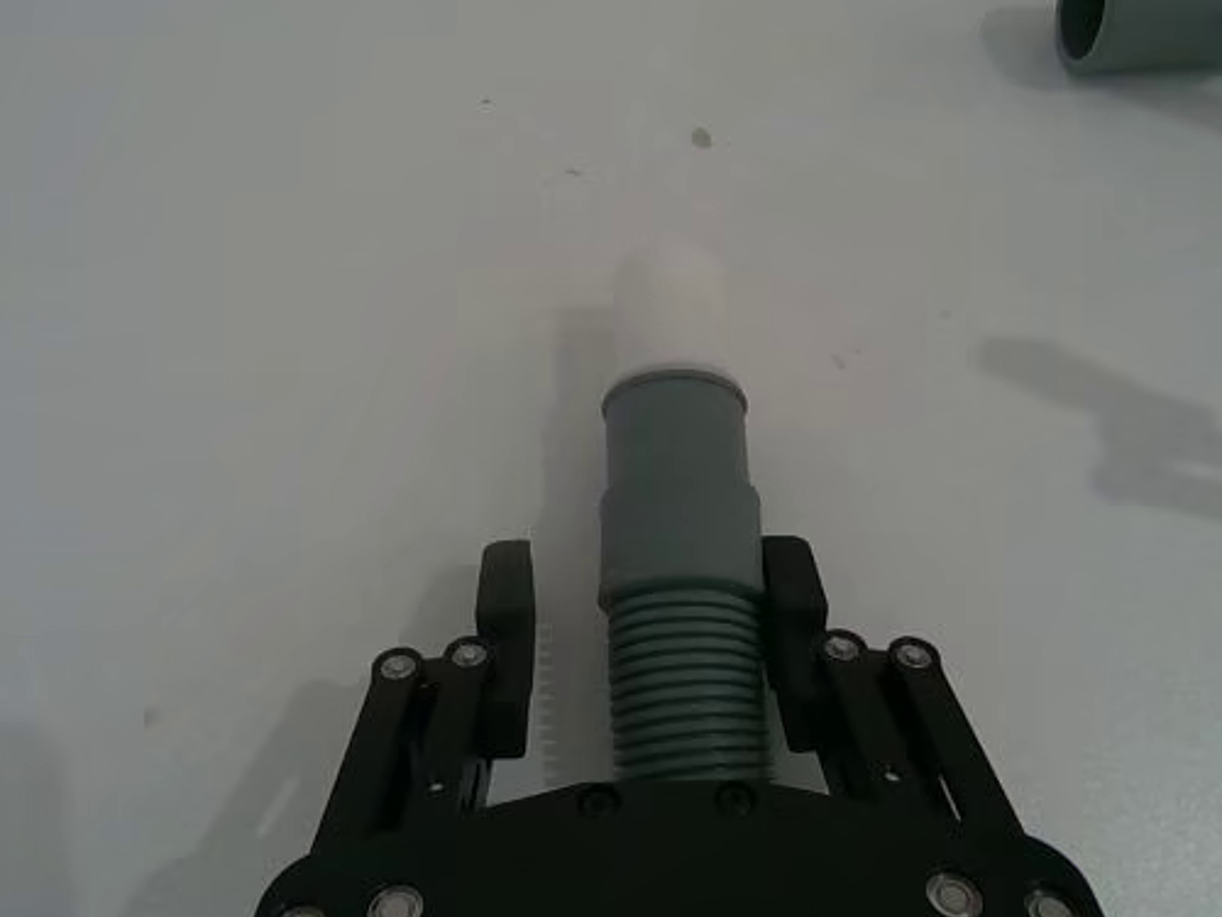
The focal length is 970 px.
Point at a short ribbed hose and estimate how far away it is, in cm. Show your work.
Pixel: (680, 644)
Endpoints: (611, 692), (762, 681)
Apparent size = sqrt((762 - 611)^2 + (692 - 681)^2) = 151 px
Physical size: about 2.3 cm
Depth = focal length * physical size / apparent size = 970 * 2.3 / 151 = 14.8 cm
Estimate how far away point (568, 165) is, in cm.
22.2
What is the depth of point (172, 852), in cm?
15.9
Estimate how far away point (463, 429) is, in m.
0.191
